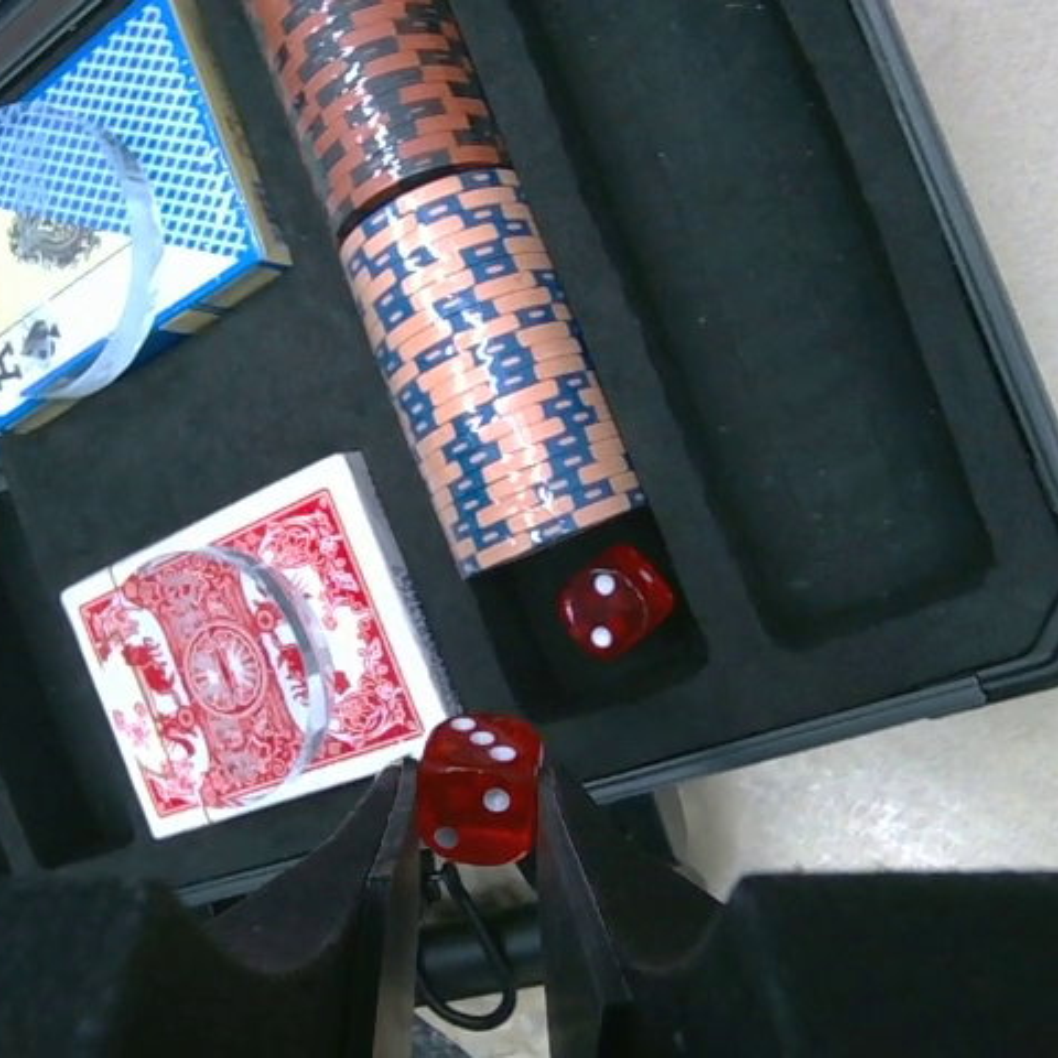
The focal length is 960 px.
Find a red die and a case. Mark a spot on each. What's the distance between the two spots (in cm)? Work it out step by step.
Red die: pixel (481, 759), depth ≈ 14.2 cm
Case: pixel (878, 530), depth ≈ 18.5 cm
Offset in the image plane ≈ 8.4 cm
Depth offset = 18.5 - 14.2 = 4.3 cm
Distance = √(offset in the image plane² + depth offset²) = √(8.4² + 4.3²) = 9.4 cm
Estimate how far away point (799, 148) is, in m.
0.182
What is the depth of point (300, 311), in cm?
20.3
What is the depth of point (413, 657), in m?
0.196
